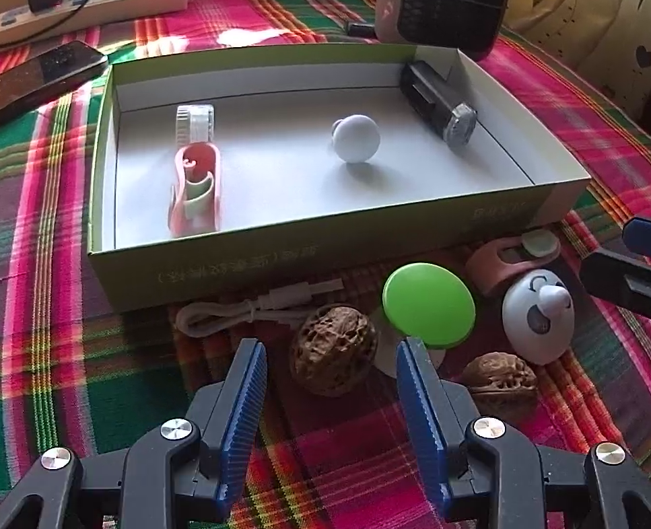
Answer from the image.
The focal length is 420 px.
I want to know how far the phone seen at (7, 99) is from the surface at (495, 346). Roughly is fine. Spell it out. Three hundred twenty-nine millimetres.
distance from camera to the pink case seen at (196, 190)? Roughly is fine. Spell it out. One hundred seventy-two millimetres.
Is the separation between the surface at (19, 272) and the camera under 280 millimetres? Yes.
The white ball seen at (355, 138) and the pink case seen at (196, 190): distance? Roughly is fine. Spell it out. Eighty-five millimetres.
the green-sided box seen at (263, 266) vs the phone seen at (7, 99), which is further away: The phone.
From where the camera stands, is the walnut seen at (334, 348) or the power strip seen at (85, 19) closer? The walnut.
